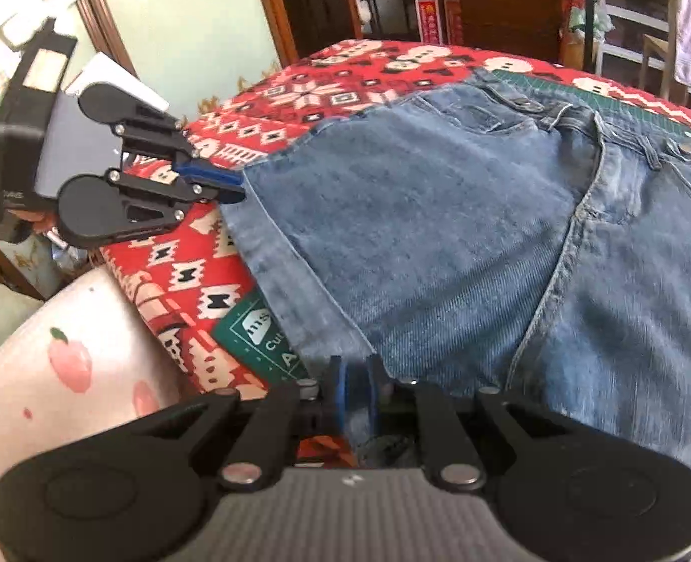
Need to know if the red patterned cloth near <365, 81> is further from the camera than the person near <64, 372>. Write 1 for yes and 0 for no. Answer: 1
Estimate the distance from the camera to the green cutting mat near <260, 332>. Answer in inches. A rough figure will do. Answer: 8
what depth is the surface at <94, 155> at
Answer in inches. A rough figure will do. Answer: 8
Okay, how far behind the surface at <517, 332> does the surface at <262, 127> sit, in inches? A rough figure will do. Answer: 9
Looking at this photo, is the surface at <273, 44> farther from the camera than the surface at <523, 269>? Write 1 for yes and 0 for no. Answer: 1
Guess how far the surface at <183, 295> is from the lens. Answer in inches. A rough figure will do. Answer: 10
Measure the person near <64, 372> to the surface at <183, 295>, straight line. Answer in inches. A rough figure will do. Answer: 4
